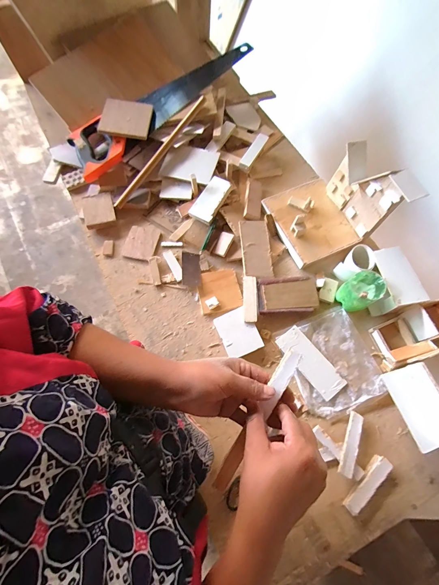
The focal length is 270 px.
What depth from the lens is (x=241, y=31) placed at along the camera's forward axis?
1046 mm

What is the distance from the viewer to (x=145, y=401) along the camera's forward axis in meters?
0.33

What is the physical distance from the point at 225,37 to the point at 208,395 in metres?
1.36

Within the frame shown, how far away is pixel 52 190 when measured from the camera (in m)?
1.47

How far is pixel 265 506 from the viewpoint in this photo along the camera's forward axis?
24.6 centimetres

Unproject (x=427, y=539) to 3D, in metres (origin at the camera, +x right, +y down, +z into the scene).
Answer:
(0.862, 1.026, 1.128)

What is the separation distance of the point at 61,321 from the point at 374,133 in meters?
0.99

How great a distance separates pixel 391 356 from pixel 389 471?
0.564 feet

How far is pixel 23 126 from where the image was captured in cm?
152.2

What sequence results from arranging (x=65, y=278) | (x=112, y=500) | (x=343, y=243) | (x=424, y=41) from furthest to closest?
(x=65, y=278) → (x=424, y=41) → (x=343, y=243) → (x=112, y=500)

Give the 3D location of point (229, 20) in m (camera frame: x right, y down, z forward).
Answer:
(0.036, -1.031, 1.027)

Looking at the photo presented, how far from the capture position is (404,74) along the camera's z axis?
0.75 m

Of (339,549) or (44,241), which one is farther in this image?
(44,241)

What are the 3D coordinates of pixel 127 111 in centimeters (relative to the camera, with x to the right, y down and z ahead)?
(-19.2, -37.8, 56.8)

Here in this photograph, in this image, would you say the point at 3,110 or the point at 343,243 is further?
the point at 3,110

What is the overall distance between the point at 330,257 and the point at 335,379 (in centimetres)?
24.0

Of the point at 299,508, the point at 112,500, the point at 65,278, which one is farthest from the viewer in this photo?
the point at 65,278

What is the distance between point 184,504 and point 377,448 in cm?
31.4

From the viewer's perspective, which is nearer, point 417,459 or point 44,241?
point 417,459

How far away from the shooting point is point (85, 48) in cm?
55.7

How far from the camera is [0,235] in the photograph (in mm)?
1415

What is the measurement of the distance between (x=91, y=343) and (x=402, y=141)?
3.261ft

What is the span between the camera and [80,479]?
0.679ft
